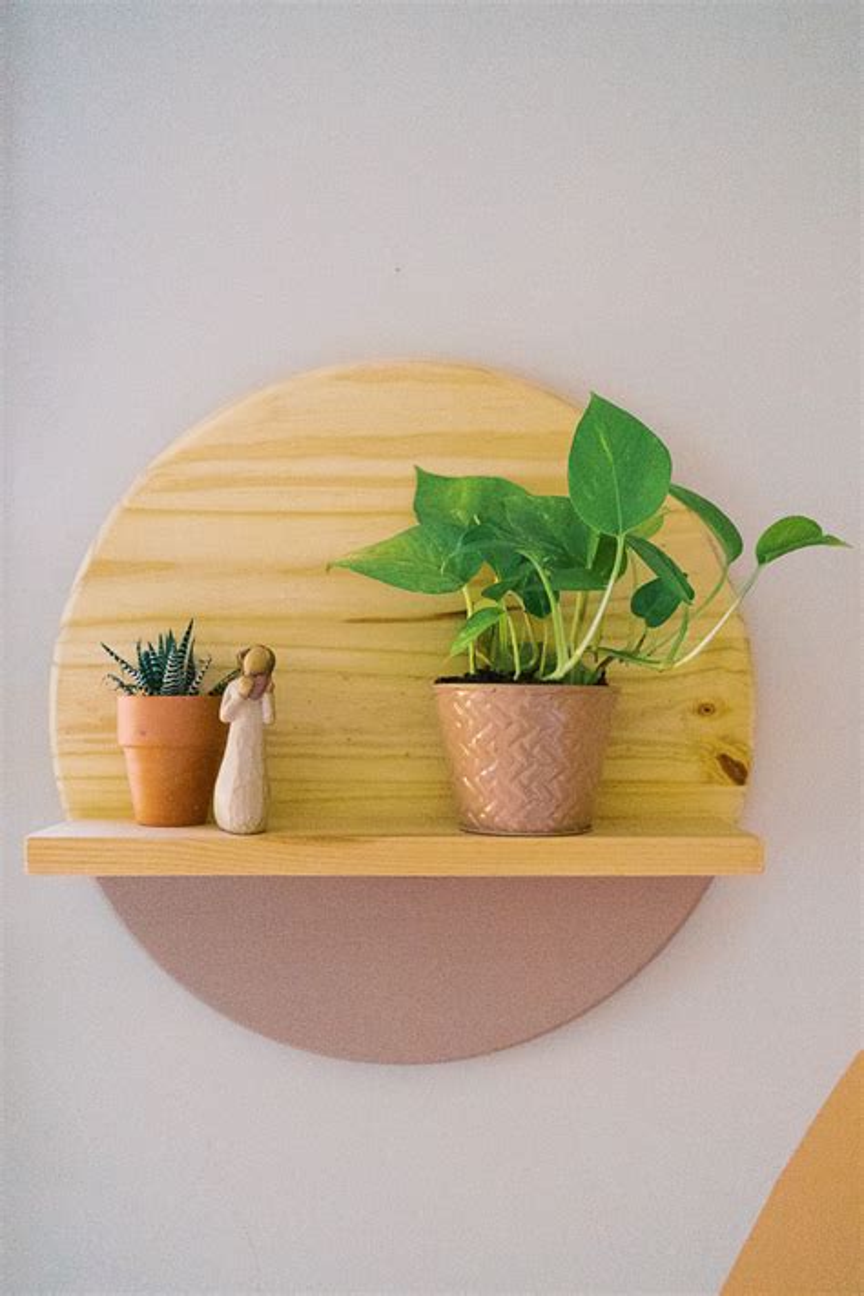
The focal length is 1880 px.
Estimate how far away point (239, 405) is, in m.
1.378
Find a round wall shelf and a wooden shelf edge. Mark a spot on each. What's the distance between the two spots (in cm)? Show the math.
Round wall shelf: at (376, 735), depth ≈ 136.4 cm
Wooden shelf edge: at (392, 853), depth ≈ 123.4 cm
Difference across the image ≈ 7.3 cm
Depth difference = 136.4 - 123.4 = 13.0 cm
Total distance = √(difference across the image² + depth difference²) = √(7.3² + 13.0²) = 14.9 cm
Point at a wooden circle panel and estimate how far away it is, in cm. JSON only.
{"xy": [349, 626], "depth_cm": 136.7}
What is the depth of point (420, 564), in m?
1.277
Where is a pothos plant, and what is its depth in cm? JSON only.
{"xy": [573, 560], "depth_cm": 126.0}
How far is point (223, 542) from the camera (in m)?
1.368
